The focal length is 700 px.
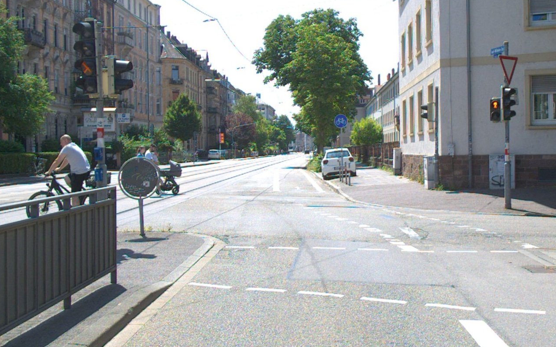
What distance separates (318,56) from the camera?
167 feet

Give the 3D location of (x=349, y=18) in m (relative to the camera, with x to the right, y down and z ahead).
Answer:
(6.44, -13.28, 62.74)

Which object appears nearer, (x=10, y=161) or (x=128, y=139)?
(x=10, y=161)

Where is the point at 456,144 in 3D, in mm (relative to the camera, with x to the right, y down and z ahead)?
(5876, -901, 22835)

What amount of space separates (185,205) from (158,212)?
62.9 inches

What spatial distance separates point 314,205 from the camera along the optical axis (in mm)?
19933

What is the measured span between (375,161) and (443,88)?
26.6 m

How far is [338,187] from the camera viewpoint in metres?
28.3

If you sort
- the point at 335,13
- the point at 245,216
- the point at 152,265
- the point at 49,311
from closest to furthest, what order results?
the point at 49,311 → the point at 152,265 → the point at 245,216 → the point at 335,13

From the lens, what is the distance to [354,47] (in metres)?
62.5

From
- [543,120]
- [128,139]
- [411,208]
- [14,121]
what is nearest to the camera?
[411,208]

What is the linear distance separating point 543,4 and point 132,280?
17.9m

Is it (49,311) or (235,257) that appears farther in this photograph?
(235,257)

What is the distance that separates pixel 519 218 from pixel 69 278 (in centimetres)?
1139

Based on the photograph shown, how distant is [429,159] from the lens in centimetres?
2352

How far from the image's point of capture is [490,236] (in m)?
12.4

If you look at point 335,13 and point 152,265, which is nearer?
point 152,265

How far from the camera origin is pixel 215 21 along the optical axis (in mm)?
24246

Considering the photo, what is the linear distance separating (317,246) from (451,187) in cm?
1257

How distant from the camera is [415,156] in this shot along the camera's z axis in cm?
2915

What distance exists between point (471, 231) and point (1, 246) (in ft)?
32.1

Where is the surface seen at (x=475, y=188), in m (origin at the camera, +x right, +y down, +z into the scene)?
(6.34, 0.46, 22.29)

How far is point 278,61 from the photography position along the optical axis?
2392 inches
